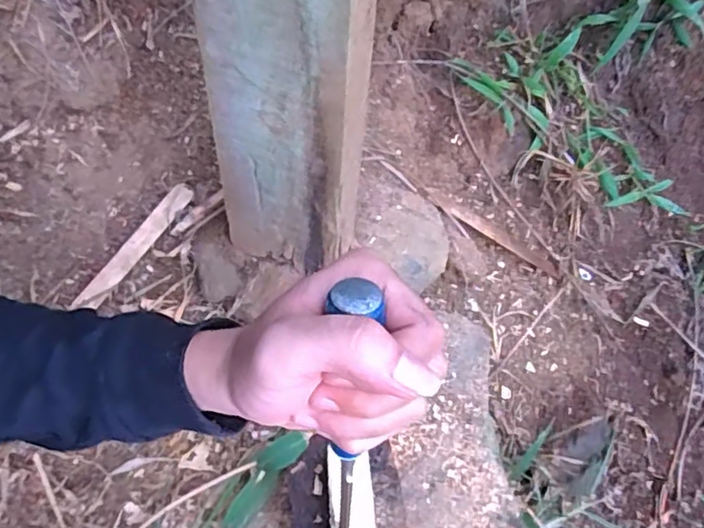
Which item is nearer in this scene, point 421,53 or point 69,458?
point 69,458

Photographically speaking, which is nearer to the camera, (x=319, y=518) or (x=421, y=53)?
(x=319, y=518)

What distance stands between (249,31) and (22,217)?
33.5 centimetres

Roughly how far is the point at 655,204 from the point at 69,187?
72.8cm

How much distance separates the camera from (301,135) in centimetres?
38.1

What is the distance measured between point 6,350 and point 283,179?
198 mm

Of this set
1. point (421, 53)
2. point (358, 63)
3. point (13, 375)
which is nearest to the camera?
point (13, 375)

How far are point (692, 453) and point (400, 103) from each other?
1.845 ft

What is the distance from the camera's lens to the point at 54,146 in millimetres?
568

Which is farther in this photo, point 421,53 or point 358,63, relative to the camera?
point 421,53

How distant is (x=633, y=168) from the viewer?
0.792 meters

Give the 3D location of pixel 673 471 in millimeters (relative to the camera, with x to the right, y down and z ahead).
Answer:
(387, 250, 667)

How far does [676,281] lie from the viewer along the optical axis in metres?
0.784

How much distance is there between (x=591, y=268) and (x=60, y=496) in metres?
0.628

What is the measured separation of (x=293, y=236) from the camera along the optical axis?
46.5 cm

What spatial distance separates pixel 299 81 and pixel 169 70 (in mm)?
295

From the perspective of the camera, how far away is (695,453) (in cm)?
69.6

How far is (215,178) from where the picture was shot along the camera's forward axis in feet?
1.823

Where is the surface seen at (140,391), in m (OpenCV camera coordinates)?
(-0.102, 0.062, 0.289)

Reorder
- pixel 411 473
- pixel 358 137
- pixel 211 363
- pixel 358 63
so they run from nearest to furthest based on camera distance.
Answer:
pixel 211 363 < pixel 358 63 < pixel 358 137 < pixel 411 473

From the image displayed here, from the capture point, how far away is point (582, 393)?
63.5 centimetres

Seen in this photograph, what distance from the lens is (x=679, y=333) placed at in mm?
728

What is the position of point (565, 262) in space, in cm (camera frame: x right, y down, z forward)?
(26.7, -0.2, 70.5)
